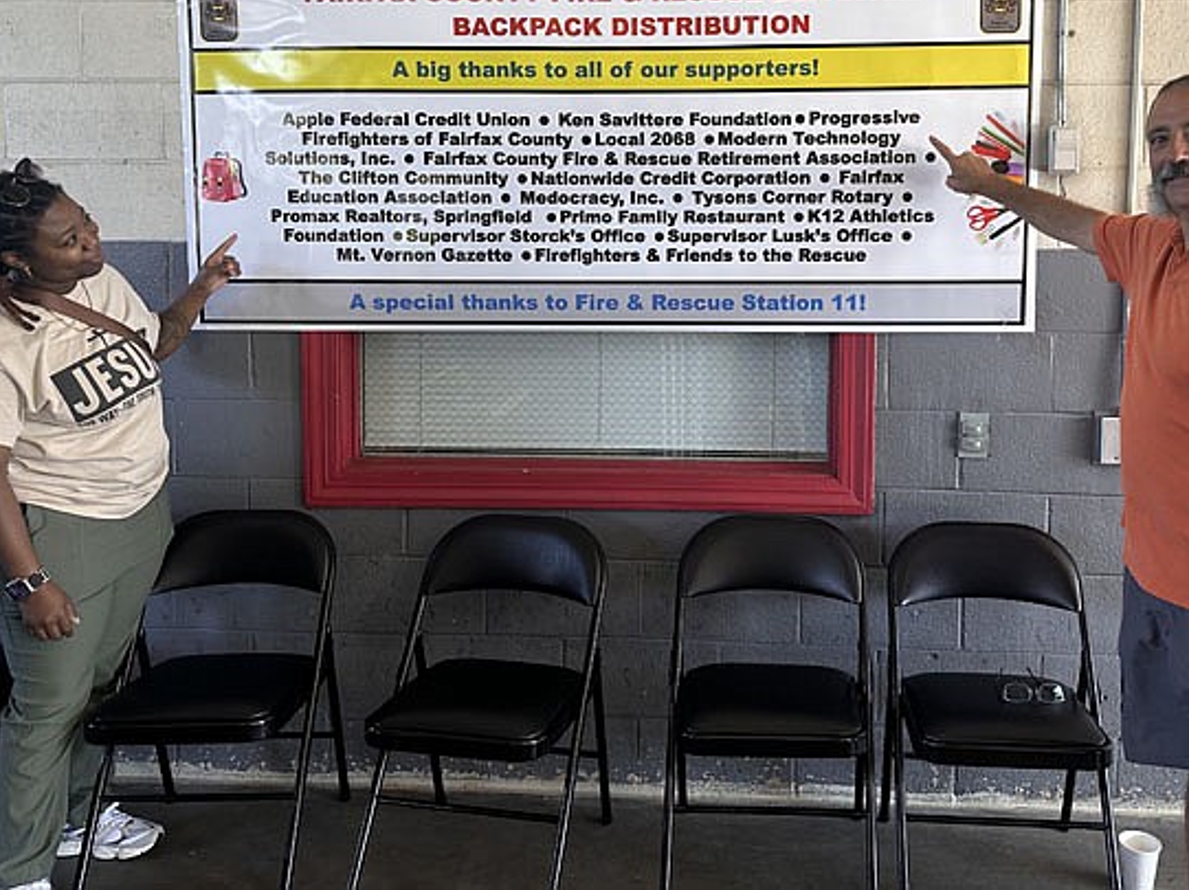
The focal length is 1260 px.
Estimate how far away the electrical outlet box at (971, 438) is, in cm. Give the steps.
Opposite edges: (973, 412), (973, 459)
Real span ~ 11.5 cm
Span in pixels = 459 - 412 = 47 px
Depth = focal length * real span / span in pixels = 1260 * 11.5 / 47 = 308.3 cm
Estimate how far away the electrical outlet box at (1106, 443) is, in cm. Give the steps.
Opposite edges: (1106, 412), (1106, 466)
Real span ~ 12.8 cm
Span in pixels = 466 - 412 = 54 px
Depth = focal length * real span / span in pixels = 1260 * 12.8 / 54 = 298.7 cm
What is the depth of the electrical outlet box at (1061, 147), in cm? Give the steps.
Opposite edges: (1063, 124), (1063, 177)
Real span ~ 12.1 cm
Span in pixels = 177 - 124 = 53 px
Depth = focal length * real span / span in pixels = 1260 * 12.1 / 53 = 287.7 cm
